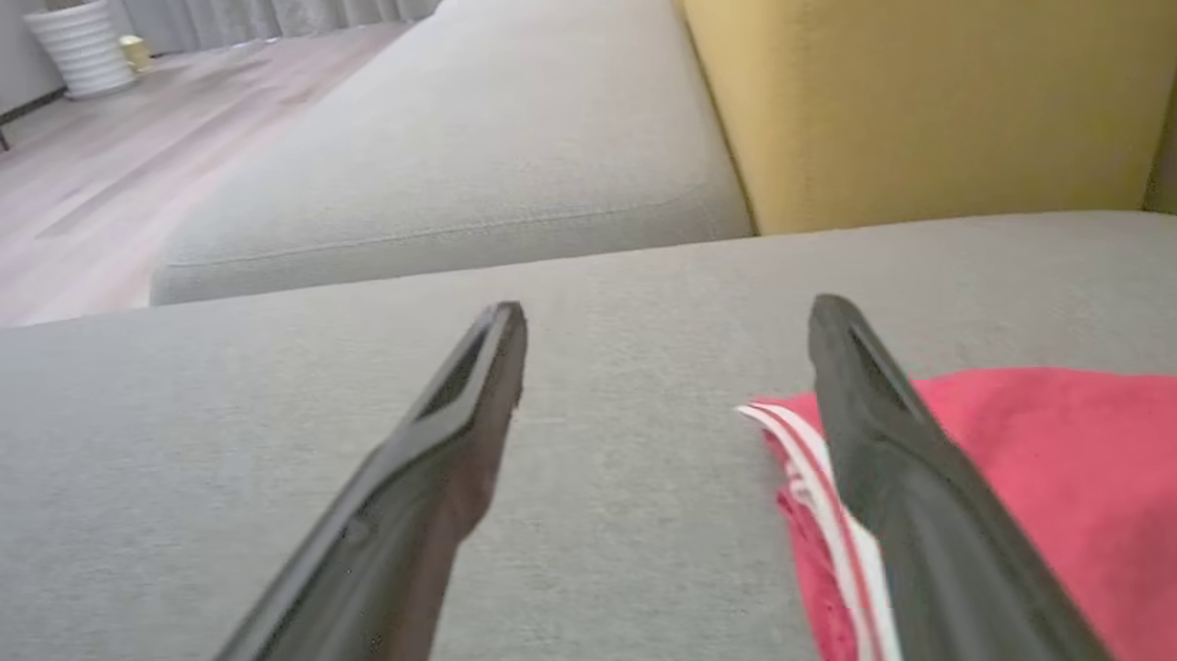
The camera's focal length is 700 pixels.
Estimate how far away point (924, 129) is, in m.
0.52
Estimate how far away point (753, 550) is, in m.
0.24
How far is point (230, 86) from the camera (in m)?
2.81
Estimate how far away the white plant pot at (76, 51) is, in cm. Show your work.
Physical span ≈ 27.5 cm
Endpoints: (52, 61), (116, 35)
Span in the image = √((116 - 52)² + (61 - 35)²) = 69 px
Depth = focal length × physical span / span in the image = 700 × 27.5 / 69 = 279.0 cm
